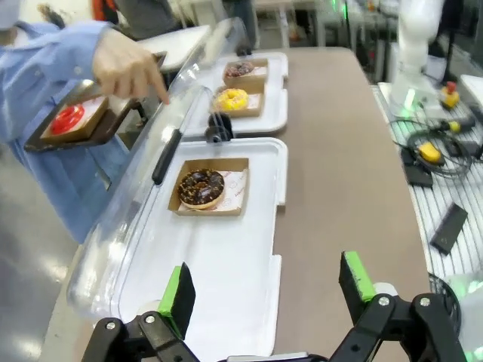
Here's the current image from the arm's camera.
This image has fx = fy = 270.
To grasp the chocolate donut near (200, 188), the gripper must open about 3.6 inches.
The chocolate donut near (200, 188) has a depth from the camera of 20.3 inches.
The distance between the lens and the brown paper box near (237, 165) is 22.1 inches.
